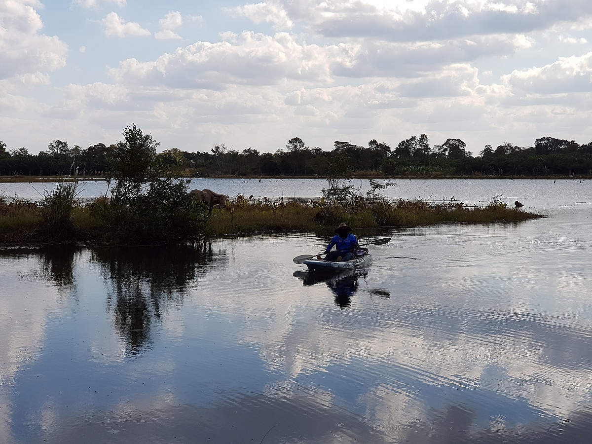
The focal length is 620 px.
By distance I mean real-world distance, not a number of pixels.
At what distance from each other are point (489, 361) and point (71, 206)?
16553 millimetres

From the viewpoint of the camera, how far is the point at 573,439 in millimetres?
6320

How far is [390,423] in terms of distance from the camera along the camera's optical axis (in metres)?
6.66

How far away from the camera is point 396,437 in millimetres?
6324

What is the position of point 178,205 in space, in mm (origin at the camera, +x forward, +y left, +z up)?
(21453, 4082, 576)

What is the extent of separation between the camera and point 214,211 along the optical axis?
28.1 m

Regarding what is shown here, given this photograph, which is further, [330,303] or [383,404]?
[330,303]

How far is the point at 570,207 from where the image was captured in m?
47.4

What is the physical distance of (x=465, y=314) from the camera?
11555mm

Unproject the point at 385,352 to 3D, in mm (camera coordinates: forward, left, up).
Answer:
(9055, -1310, -1926)

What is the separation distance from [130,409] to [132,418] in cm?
27

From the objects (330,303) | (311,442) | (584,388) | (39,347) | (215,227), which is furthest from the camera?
(215,227)

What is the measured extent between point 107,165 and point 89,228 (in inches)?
92.7

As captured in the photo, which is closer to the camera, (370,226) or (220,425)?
(220,425)

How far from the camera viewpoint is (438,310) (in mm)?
11859

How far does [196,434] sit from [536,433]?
3550 millimetres

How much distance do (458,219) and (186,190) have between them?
16.0m

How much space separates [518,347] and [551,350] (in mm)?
472

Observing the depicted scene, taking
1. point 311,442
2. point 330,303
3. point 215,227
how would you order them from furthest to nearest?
point 215,227 → point 330,303 → point 311,442

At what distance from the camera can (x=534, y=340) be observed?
9.89 meters

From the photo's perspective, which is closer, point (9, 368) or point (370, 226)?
point (9, 368)

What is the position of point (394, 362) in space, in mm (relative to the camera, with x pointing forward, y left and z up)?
(8617, -1377, -1971)

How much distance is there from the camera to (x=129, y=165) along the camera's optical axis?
69.1ft
